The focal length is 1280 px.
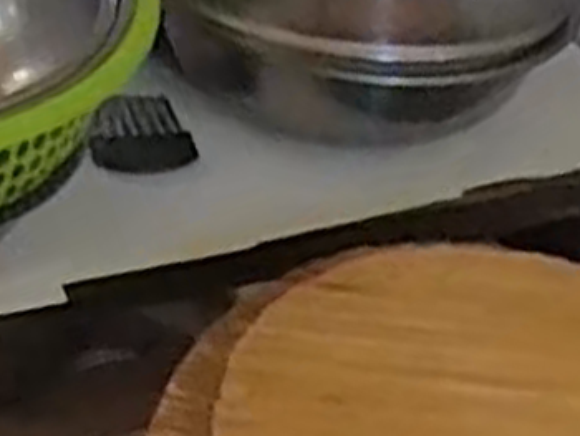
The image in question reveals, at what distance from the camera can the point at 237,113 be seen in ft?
3.14

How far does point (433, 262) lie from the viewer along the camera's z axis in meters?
0.83

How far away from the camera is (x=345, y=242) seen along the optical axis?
0.90m

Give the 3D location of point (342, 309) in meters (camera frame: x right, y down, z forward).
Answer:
(0.031, 0.054, 0.772)

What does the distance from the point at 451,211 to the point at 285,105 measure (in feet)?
0.48

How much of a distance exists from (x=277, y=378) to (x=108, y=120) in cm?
30.6

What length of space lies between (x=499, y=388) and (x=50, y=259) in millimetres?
312

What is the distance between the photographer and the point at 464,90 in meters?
0.95

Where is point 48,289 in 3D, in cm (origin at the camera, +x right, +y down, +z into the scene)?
(-15.6, 4.6, 81.8)

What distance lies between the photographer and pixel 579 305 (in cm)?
82.0

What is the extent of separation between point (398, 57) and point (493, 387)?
255 millimetres

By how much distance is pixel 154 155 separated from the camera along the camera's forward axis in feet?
3.11

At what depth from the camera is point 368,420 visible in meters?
0.71

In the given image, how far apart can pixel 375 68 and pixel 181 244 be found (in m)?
0.18

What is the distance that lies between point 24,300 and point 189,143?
0.20m

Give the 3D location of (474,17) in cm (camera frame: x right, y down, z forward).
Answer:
(12.3, -13.5, 86.6)

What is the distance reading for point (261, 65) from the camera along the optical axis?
2.992ft

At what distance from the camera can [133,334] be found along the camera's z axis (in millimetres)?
885
